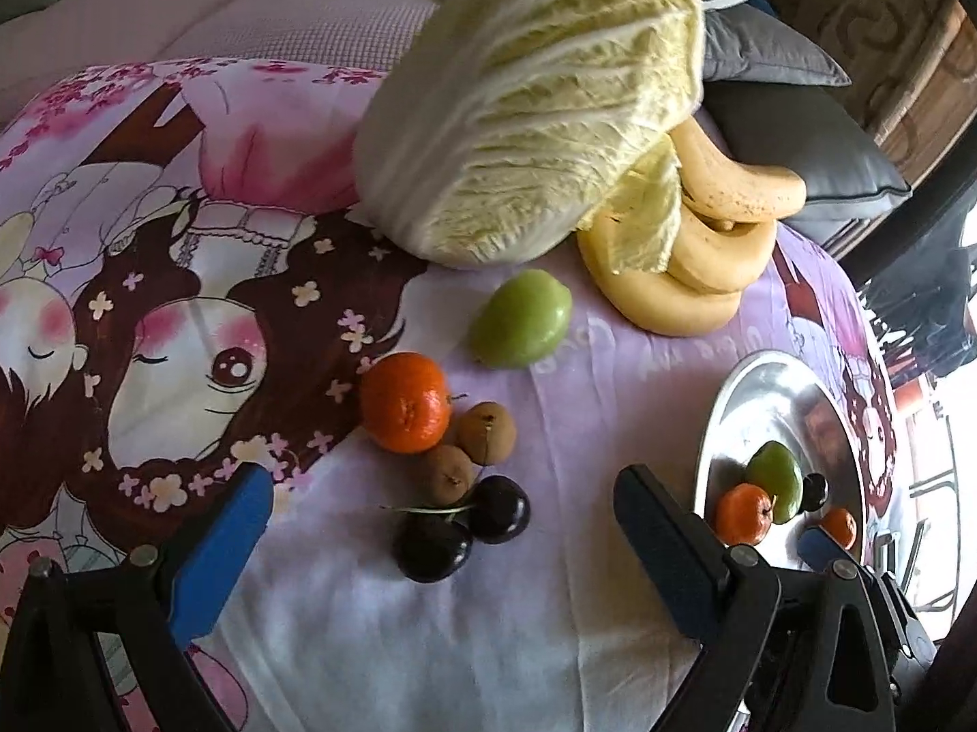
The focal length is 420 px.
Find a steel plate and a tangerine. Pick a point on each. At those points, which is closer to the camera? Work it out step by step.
Steel plate: at (770, 399), depth ≈ 22.5 cm
Tangerine: at (402, 392), depth ≈ 15.1 cm
Comparison: 15.1 < 22.5
Closer to the camera: tangerine
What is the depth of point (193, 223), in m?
0.187
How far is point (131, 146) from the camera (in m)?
0.203
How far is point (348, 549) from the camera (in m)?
0.150
